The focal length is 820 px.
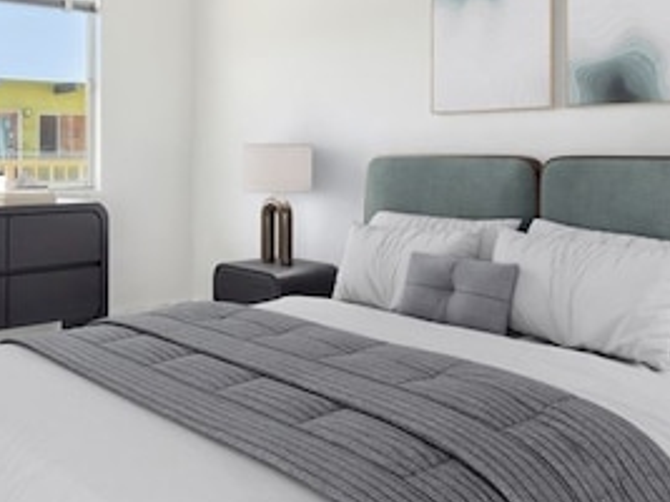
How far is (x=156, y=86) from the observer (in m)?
5.00

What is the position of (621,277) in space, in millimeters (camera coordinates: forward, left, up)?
(2657, -881, -69)

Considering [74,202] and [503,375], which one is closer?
[503,375]

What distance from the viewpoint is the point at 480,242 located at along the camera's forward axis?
3214 millimetres

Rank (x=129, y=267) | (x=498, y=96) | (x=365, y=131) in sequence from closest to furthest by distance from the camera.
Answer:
1. (x=498, y=96)
2. (x=365, y=131)
3. (x=129, y=267)

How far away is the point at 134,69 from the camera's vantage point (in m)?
4.88

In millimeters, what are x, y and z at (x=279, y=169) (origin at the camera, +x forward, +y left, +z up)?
(4099, 285, 419)

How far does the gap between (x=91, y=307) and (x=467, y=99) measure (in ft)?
7.24

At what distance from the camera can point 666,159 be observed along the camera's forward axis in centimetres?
293

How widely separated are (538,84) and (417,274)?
0.99m

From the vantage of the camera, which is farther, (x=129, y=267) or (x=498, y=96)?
(x=129, y=267)

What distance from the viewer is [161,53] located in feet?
16.4

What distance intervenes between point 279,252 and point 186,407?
240 cm

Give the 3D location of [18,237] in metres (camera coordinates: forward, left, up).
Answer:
(3.97, 1.57, 0.07)

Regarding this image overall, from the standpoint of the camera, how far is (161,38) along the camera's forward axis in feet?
16.4

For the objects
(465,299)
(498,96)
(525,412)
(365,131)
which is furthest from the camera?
(365,131)

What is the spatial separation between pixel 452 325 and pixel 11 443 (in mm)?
1588

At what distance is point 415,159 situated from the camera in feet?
12.2

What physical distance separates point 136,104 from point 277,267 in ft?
5.15

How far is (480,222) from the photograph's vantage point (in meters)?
3.30

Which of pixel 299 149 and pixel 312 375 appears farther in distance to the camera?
pixel 299 149

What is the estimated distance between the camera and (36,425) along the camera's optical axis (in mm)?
1796

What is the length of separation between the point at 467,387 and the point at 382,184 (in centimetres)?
196
